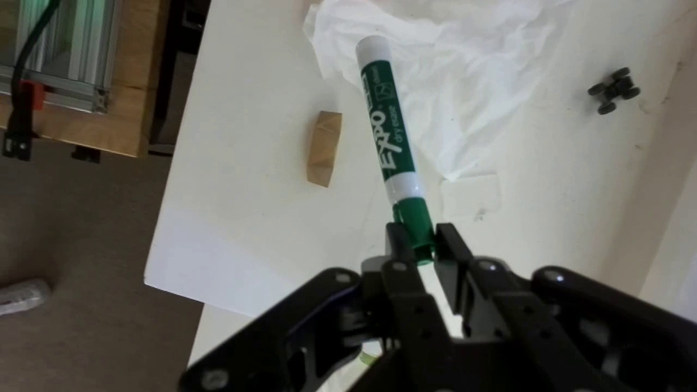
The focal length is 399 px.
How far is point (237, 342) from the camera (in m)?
0.09
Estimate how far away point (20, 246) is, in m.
1.49
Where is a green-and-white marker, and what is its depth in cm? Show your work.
Position in the image: (391, 125)
Edges: (377, 154), (409, 147)
Span in the image = √((409 - 377)² + (154 - 147)²) = 33 px
True span ≈ 1.6 cm
Depth = focal length × true span / span in the image = 399 × 1.6 / 33 = 19.3 cm
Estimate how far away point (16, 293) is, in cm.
143.5
